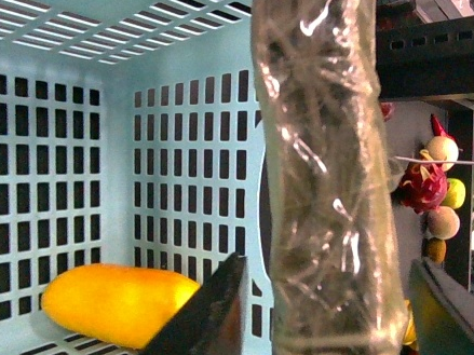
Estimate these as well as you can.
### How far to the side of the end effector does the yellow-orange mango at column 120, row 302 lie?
Left by 12.5 cm.

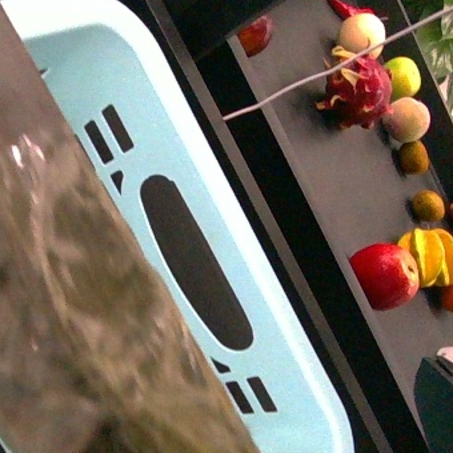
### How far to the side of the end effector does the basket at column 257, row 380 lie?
Right by 5.5 cm.

